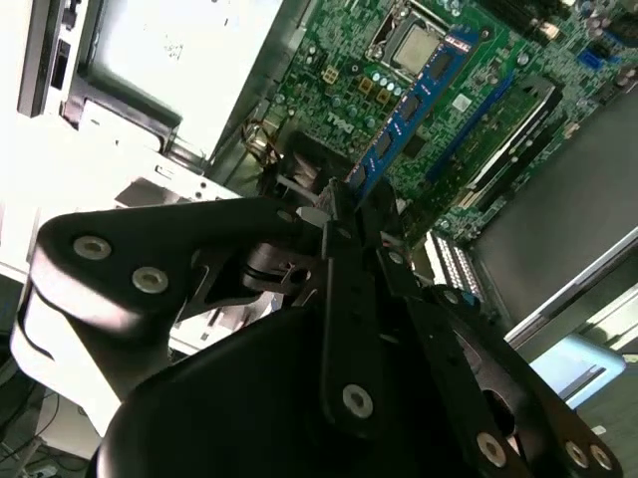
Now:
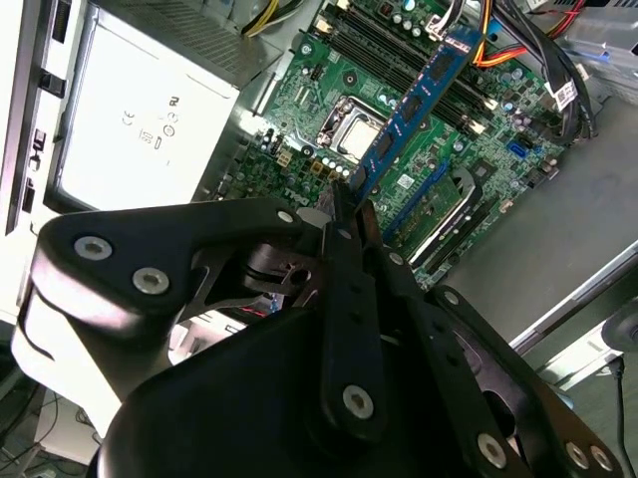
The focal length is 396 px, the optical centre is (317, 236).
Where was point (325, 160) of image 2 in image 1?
[376, 77]
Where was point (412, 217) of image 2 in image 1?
[470, 139]
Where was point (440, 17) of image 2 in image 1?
out of view
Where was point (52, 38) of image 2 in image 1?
out of view
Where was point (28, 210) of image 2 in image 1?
[58, 86]
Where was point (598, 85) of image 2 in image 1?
out of view
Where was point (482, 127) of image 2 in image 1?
[556, 31]
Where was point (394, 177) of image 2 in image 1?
[449, 98]
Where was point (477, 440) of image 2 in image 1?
on the gripper
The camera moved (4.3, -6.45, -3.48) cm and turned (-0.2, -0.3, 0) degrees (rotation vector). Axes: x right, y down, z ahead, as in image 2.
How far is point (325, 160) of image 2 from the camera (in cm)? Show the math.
Same point in image 1: (376, 77)
Lens distortion: small
With the camera's turn undone = (376, 77) rotated by (0.2, 0.3, 0) degrees = (378, 75)
Disparity in y = 75 - 160 = -85 px
Pixels from centre = 75 - 236 = -161 px
Depth = (focal length * move down - pixels from centre * move ahead) / disparity = (396 * (-6.45) - (-161) * (-3.48)) / (-85) = (-2554.2 - 560.28) / (-85) = -3114.48 / (-85) = 36.6 cm
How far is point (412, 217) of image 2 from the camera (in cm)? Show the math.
Same point in image 1: (470, 139)
Lens distortion: small
With the camera's turn undone = (470, 139) rotated by (0.2, 0.3, 0) degrees = (473, 137)
Disparity in y = 137 - 217 = -80 px
Pixels from centre = 137 - 236 = -99 px
Depth = (focal length * move down - pixels from centre * move ahead) / disparity = (396 * (-6.45) - (-99) * (-3.48)) / (-80) = (-2554.2 - 344.52) / (-80) = -2898.72 / (-80) = 36.2 cm
